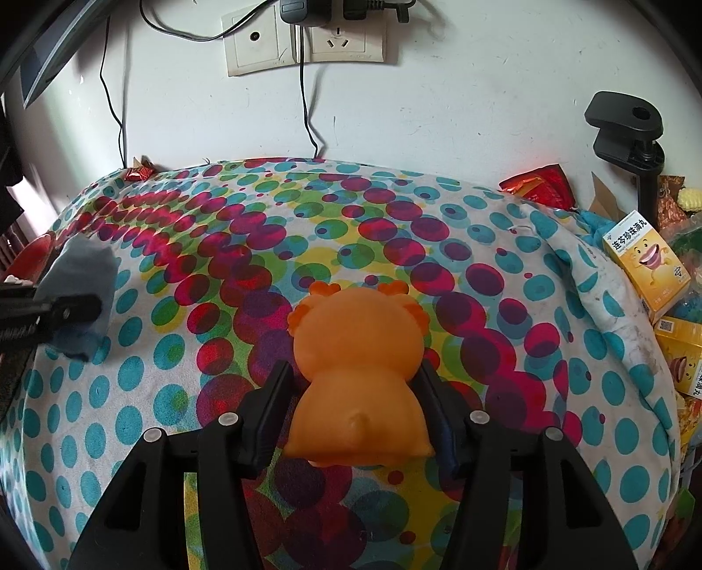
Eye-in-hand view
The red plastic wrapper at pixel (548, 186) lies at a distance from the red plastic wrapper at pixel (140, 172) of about 551 mm.
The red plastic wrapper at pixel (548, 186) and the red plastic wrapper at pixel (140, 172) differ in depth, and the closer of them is the red plastic wrapper at pixel (548, 186).
